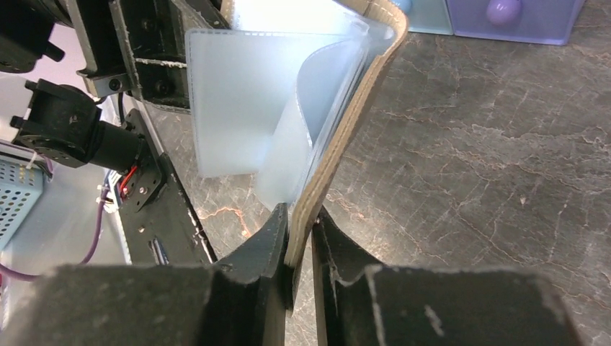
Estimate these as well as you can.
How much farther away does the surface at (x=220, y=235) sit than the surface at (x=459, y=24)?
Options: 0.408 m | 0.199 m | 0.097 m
0.097 m
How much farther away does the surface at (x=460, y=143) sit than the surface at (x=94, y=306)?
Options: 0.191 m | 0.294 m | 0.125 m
0.191 m
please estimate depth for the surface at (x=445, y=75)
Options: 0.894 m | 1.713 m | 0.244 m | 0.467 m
0.244 m
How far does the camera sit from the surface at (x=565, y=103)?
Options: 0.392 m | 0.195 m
0.195 m
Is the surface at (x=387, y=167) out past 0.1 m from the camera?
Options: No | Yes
Yes
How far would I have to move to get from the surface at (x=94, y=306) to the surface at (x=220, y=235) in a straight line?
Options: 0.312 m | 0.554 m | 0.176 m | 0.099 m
0.312 m
